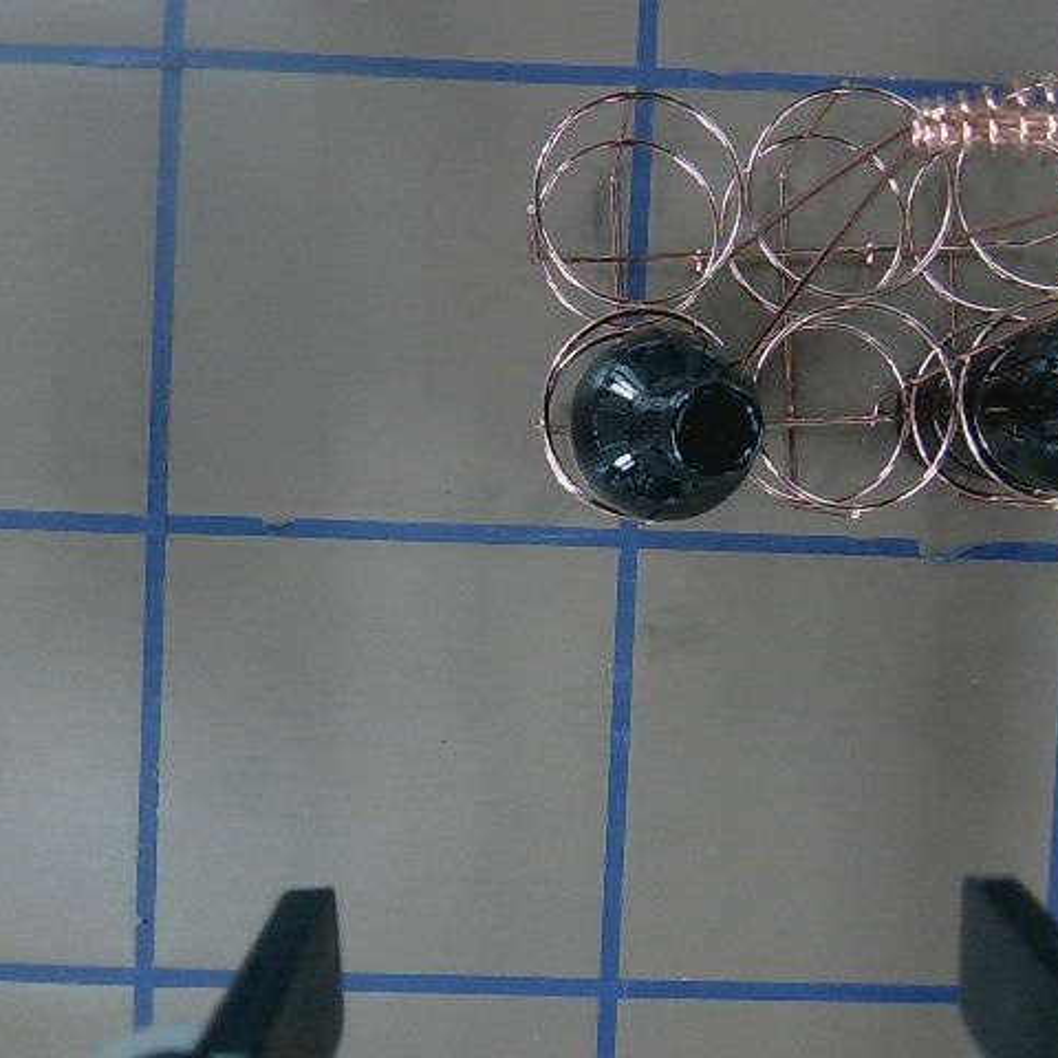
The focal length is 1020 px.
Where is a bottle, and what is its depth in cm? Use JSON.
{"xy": [666, 419], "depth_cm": 28.6}
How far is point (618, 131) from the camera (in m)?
0.525
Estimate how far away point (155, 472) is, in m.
0.525
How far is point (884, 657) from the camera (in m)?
0.537
